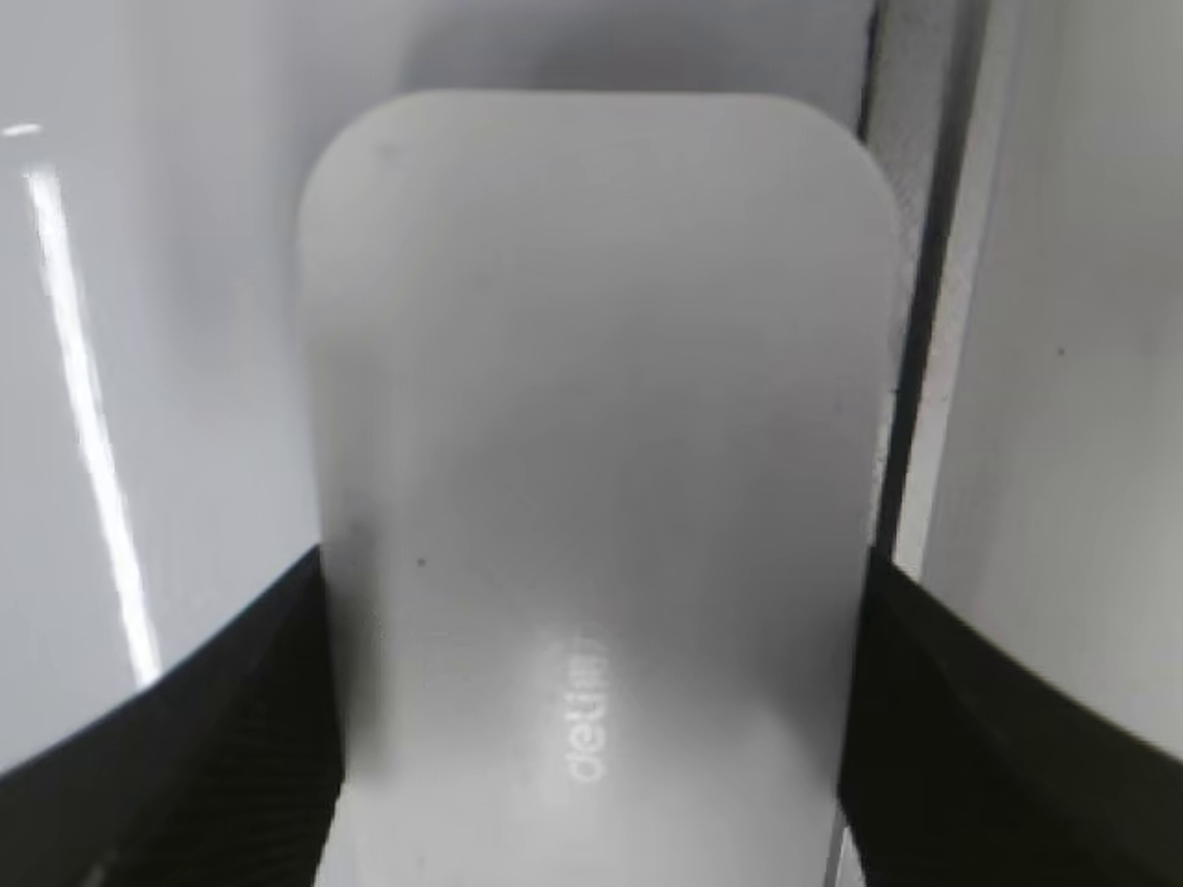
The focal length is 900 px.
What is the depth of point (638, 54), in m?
0.124
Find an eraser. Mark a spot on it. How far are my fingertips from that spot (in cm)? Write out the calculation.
Where the fingertips would meet: pixel (586, 600), depth ≈ 12.1 cm
Eraser: pixel (592, 481), depth ≈ 9.7 cm
Ahead = object depth - fingertip depth = 9.7 - 12.1 = -2.4 cm
Right of the fingertips ≈ 0.1 cm
Down from the fingertips ≈ -1.8 cm
Straight-line distance = sqrt(ahead^2 + right^2 + down^2) = sqrt((-2.4)^2 + 0.1^2 + (-1.8)^2) = 3.0 cm
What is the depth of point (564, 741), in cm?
10.4
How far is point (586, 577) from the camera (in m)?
0.099
